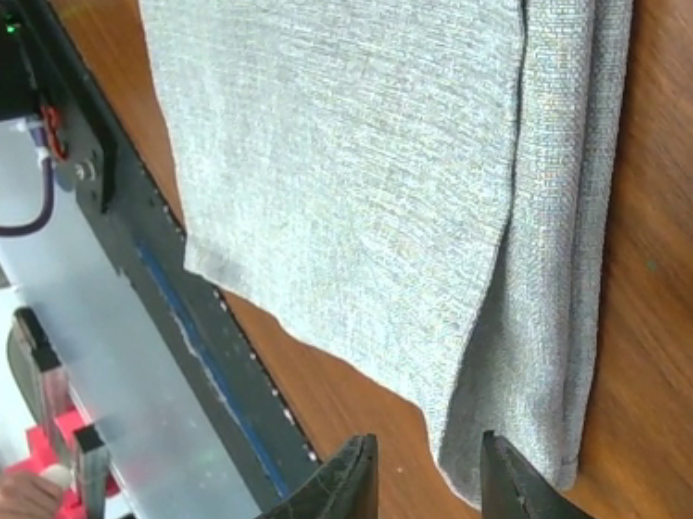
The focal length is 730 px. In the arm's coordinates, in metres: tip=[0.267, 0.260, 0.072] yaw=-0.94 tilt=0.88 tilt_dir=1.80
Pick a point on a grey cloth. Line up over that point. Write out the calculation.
Grey cloth: at (388, 82)
Where the gripper would land: (610, 344)
Error right in the picture ≈ -0.077 m
Error up in the picture ≈ 0.052 m
Picture right, in the arm's axes = (cos(yaw), sin(yaw)) = (cos(-0.94), sin(-0.94)) = (0.590, -0.808)
Picture up, in the arm's axes = (-sin(yaw), cos(yaw)) = (0.808, 0.590)
Move = error right × picture right + error up × picture up = -0.077 × (0.590, -0.808) + 0.052 × (0.808, 0.590) = (-0.003, 0.093) m
Target = tip + move = (0.267, 0.260) + (-0.003, 0.093) = (0.264, 0.353) m
Length of the move = √((-0.003)² + 0.093²) = 0.093 m
Already lined up (within 0.02 m)? 0.093 ≥ 0.02, so no
